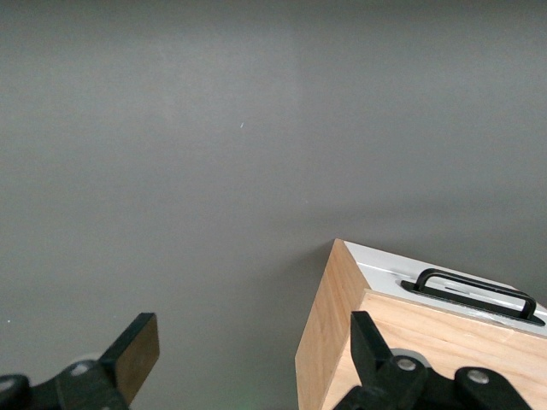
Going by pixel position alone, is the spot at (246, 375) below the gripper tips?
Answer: yes
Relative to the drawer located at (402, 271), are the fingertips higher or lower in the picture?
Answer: lower
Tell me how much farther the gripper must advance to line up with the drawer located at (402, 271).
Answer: 33.5 centimetres
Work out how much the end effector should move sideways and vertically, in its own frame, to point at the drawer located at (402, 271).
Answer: right: 20.2 centimetres, down: 6.3 centimetres
